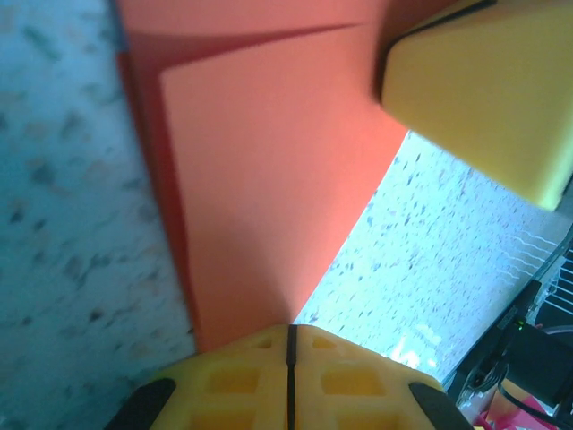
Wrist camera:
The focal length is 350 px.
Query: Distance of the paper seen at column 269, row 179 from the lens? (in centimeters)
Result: 6.8 cm.
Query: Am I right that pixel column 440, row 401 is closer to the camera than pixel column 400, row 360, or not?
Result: Yep.
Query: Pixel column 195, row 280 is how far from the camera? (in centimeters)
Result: 6.5 cm.
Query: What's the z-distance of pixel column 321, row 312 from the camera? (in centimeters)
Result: 10.3 cm.
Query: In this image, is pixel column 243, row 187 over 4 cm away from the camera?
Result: Yep.
